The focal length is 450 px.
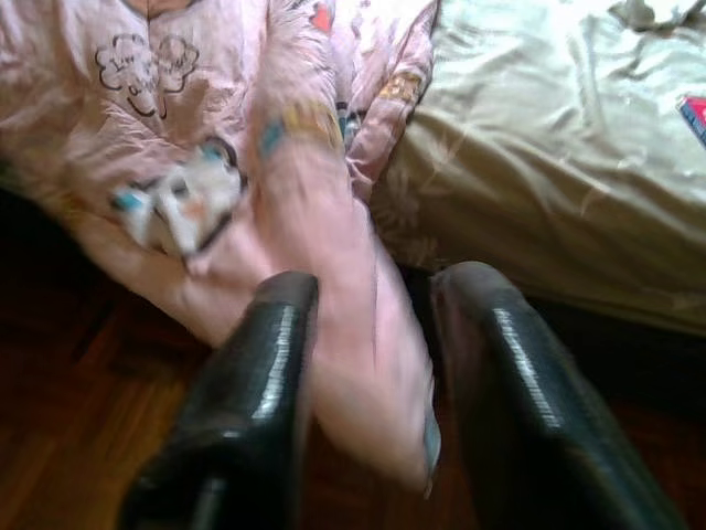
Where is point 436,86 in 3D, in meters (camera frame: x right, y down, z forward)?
(0.128, -0.253, 0.647)

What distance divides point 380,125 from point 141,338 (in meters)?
0.595

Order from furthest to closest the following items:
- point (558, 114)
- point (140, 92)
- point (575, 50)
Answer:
point (575, 50), point (558, 114), point (140, 92)

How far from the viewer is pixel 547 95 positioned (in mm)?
669

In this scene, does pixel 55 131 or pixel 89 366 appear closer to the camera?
pixel 55 131

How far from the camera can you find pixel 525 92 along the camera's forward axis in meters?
0.669

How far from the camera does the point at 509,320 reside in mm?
70

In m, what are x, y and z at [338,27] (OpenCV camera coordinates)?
(-0.017, -0.352, 0.667)

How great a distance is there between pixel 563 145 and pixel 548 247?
0.142 meters

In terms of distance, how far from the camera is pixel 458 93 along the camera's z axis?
645mm

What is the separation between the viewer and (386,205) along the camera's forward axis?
601mm

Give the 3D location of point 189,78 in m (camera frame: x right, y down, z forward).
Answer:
(-0.202, -0.227, 0.556)

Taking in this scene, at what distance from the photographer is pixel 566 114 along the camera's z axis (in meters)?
0.646

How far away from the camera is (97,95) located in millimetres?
538

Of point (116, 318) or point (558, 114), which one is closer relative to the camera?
point (558, 114)

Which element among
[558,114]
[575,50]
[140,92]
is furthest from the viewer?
[575,50]

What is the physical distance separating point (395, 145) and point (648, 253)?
36.8cm

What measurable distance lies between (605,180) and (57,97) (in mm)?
708

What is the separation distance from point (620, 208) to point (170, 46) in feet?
2.031

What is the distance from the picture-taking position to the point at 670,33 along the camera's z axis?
84.6 centimetres

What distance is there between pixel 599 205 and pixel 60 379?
93.2 cm

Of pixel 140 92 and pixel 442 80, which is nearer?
pixel 140 92

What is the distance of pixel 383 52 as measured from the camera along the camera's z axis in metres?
0.678
